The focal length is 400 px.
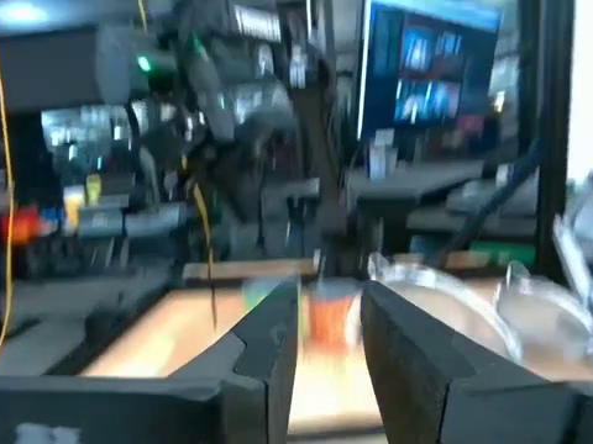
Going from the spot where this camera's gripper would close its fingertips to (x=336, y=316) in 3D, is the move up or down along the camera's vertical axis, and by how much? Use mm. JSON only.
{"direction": "down", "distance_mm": 83}

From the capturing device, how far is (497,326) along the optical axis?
1.591 ft

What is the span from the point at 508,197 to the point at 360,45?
48.1cm

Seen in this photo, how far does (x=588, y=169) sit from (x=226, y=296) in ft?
10.234

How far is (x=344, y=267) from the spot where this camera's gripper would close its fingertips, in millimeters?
646

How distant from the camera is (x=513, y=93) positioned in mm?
3314

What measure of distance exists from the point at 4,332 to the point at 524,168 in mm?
2882

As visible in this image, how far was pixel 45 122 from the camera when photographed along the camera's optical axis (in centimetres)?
328.7

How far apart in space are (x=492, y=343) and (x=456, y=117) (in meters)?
0.889

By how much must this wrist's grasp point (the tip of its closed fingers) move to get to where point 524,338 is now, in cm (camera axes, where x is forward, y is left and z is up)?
(36.8, -26.4, -11.9)

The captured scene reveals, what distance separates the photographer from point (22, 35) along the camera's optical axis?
2902 mm

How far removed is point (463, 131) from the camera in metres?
1.244

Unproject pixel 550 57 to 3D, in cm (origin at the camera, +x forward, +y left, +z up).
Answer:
(66.1, -41.8, 27.1)

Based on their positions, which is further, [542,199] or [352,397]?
[542,199]

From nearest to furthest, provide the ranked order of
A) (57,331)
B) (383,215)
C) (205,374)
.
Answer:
1. (205,374)
2. (383,215)
3. (57,331)

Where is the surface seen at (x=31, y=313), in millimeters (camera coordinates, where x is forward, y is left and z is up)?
(2846, 1928, -670)

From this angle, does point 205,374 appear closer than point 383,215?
Yes

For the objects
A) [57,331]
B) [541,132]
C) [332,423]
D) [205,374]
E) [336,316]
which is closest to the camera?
[205,374]

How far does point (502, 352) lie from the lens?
46.3cm

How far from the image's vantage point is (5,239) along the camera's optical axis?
201.3 cm

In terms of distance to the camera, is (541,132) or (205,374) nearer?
(205,374)

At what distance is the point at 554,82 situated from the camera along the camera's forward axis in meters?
0.661

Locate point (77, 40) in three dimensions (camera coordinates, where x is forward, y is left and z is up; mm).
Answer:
(2958, 1644, 1365)

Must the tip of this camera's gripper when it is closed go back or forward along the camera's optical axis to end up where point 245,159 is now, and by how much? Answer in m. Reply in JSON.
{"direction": "forward", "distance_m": 0.335}

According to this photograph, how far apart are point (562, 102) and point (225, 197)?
0.582m

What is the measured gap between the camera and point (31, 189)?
11.162ft

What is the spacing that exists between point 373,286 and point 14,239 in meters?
2.387
